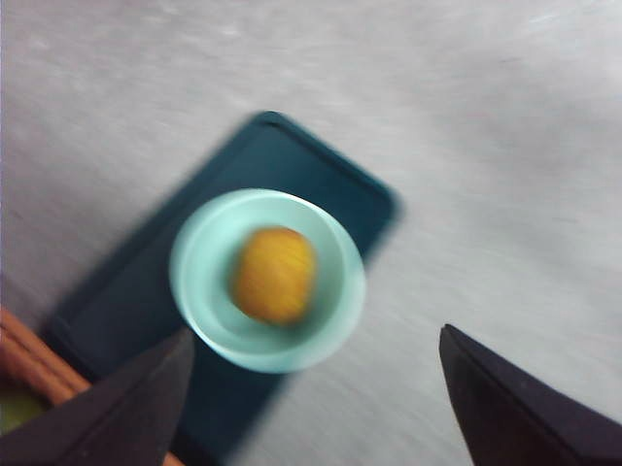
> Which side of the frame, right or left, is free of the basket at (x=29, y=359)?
right
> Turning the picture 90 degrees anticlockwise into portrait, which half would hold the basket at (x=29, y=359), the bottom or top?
bottom
